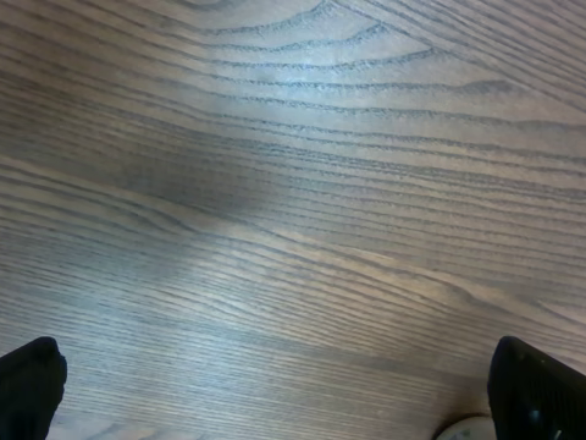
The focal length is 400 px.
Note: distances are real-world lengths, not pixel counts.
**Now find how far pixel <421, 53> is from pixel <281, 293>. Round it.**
Approximately 16 cm.

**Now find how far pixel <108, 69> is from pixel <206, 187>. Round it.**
Approximately 8 cm.

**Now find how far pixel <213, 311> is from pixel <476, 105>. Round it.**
Approximately 20 cm.

